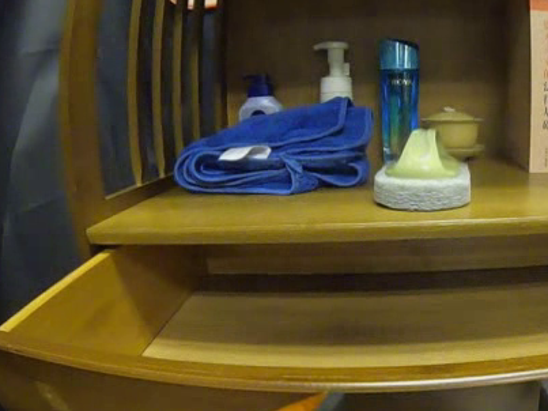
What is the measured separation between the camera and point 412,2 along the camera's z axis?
0.56 meters

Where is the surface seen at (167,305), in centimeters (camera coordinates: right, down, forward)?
(-11.1, 10.9, 42.6)

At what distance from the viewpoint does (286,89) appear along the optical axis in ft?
2.05

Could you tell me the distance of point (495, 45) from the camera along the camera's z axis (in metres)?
0.54

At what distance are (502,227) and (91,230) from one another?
312 millimetres

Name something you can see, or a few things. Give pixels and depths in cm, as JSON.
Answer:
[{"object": "folded blue towel", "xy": [271, 150], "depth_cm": 42.1}, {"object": "blue bottle", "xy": [397, 93], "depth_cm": 53.9}, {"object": "small lidded jar", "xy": [453, 127], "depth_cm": 50.3}]

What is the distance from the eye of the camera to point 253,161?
0.41 metres

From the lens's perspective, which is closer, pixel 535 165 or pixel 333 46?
pixel 535 165

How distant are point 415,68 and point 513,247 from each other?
28.6 cm

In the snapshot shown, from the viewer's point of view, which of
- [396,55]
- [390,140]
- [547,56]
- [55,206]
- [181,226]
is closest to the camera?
[181,226]

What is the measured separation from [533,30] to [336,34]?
28.5cm

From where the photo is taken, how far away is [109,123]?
943 mm

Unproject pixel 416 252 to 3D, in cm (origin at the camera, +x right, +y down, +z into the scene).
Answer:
(14.9, 5.7, 45.1)

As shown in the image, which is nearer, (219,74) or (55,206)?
(219,74)

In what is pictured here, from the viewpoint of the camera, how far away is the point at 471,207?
0.989ft

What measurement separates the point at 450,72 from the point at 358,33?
148mm

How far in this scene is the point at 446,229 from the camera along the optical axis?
27.5cm

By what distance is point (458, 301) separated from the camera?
38.1 centimetres
